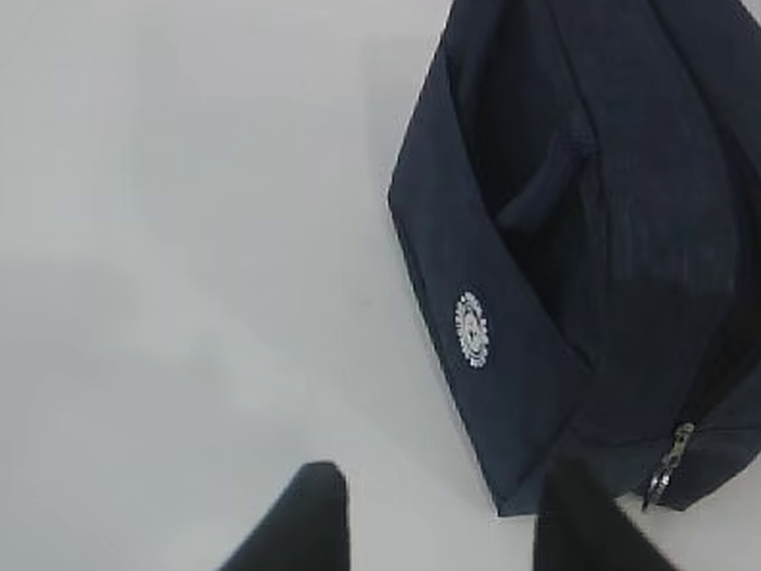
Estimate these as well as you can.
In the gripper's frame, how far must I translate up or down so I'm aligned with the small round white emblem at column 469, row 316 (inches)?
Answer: The gripper's vertical error to the small round white emblem at column 469, row 316, expressed in its own frame, is 3.1 inches down.
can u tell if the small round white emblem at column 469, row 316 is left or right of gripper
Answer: Compared with the jaws, the small round white emblem at column 469, row 316 is off to the right.
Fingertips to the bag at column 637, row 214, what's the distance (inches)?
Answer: The distance from the fingertips to the bag at column 637, row 214 is 7.5 inches.
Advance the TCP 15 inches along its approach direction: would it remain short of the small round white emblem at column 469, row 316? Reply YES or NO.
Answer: NO
